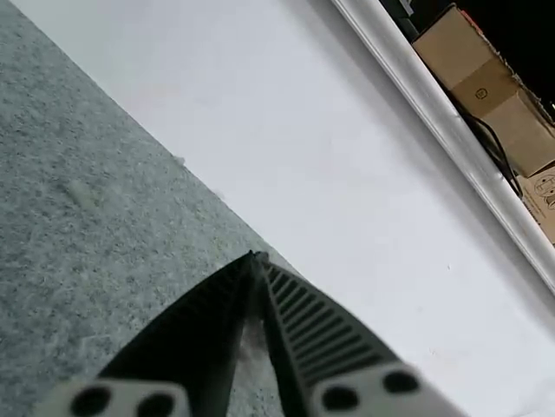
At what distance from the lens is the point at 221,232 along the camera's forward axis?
42.1 centimetres

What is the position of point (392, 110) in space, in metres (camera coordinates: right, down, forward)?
(0.125, -0.106, 0.426)

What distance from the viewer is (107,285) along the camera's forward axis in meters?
0.257

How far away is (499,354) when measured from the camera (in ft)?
1.895

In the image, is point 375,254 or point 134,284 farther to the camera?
point 375,254

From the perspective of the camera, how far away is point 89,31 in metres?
0.394

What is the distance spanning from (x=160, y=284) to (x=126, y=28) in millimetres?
263

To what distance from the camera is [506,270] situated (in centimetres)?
51.4

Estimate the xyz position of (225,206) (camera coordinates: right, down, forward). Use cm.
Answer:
(-6.2, -0.3, 46.7)

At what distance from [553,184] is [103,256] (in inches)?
19.13

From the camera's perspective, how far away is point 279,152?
446 mm

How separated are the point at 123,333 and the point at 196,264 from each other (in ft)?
0.364

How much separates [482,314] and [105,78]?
561mm

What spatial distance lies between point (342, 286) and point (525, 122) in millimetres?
282

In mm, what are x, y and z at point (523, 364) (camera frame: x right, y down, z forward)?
(369, 233, 587)

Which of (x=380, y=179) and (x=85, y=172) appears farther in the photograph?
(x=380, y=179)

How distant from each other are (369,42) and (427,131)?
12.1 cm

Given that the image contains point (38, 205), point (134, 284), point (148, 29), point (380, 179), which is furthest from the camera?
point (380, 179)

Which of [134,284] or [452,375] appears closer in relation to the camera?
[134,284]

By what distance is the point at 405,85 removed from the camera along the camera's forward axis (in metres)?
0.396

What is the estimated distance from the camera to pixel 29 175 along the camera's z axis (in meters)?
0.264

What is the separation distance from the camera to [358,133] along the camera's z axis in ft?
1.432

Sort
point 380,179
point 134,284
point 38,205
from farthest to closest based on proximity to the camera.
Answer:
point 380,179 → point 134,284 → point 38,205
